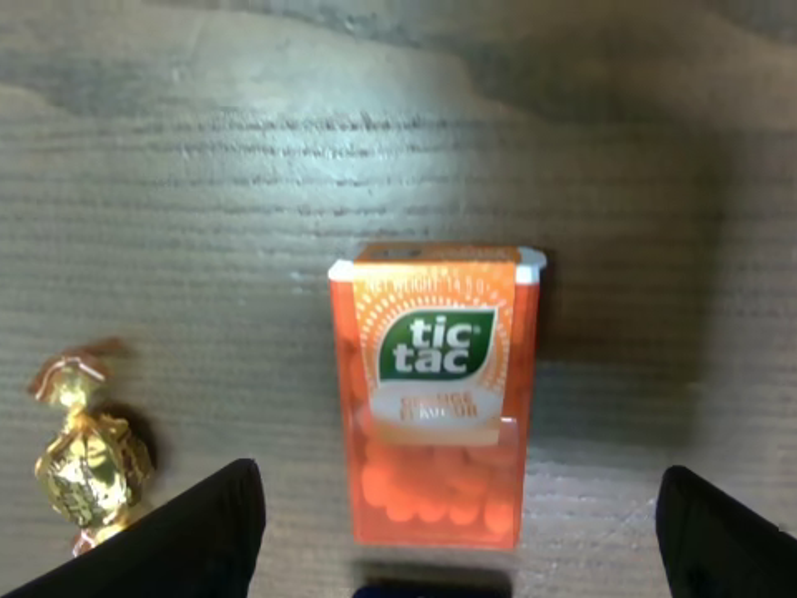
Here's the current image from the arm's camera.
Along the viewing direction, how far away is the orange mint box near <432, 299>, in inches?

Looks like 3.8 in.

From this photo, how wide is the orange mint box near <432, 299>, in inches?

About 1.5 in.

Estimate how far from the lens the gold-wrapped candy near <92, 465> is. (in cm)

Its depth is about 11.8 cm.

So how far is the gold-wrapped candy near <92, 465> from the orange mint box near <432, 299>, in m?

Roughly 0.087 m.

